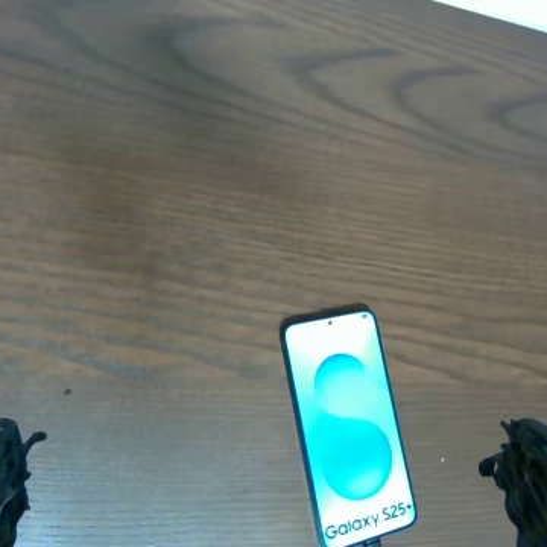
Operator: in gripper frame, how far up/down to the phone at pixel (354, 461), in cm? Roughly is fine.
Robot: down: 20 cm
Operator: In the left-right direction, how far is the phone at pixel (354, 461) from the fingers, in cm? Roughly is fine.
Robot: right: 7 cm
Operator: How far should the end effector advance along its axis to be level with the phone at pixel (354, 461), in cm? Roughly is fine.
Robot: about 18 cm
